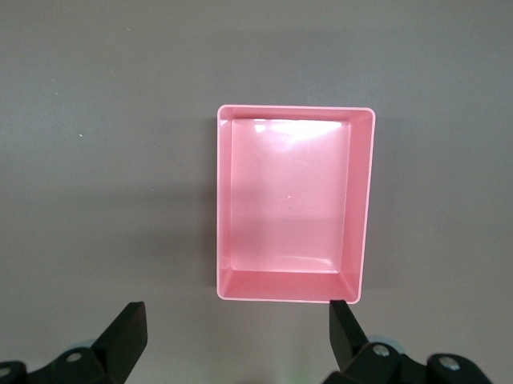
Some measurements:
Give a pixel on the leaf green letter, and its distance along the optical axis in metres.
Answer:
I don't see the leaf green letter anywhere in the frame.
